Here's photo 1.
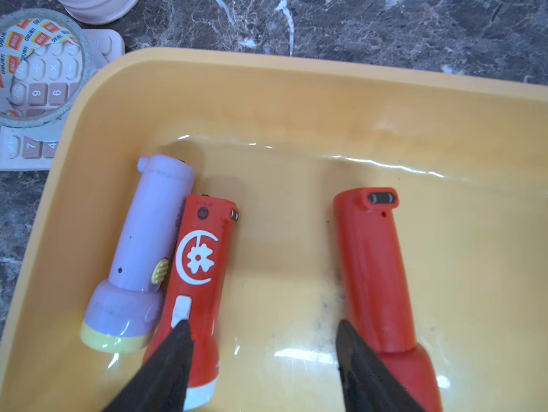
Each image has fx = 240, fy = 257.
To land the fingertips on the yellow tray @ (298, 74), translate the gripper 0.02 meters to the right, 0.08 meters up and 0.08 meters forward.
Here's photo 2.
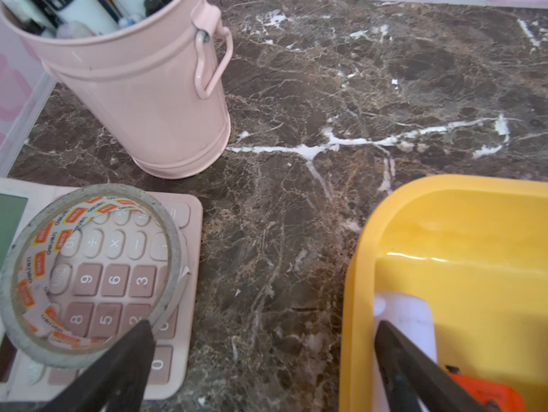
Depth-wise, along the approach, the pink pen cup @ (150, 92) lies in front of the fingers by 0.07 meters.
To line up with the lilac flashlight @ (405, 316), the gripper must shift right.
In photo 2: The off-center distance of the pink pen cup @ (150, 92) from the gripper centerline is 0.06 meters to the left.
